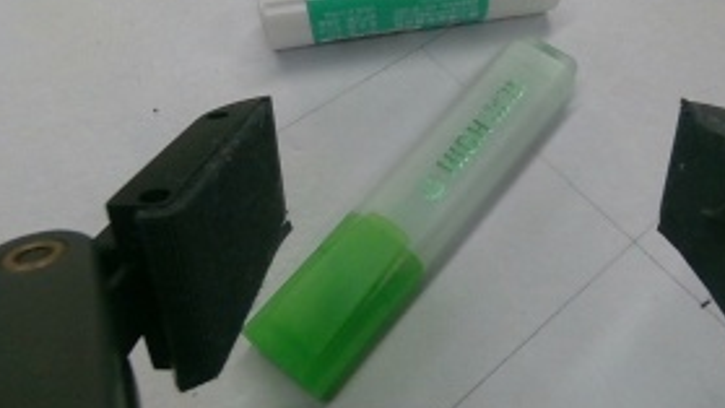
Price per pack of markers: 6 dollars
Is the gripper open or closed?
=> The gripper is open, with its two fingers spread apart.
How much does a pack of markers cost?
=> 6 dollars
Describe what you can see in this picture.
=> A marker lies diagonally on a white surface marked with thin, straight lines, between two dark gripper fingers. Part of a white object with a green printed label shows at the top edge.
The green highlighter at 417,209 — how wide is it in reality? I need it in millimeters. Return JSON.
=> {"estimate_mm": 25}
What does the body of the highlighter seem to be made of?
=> Translucent plastic
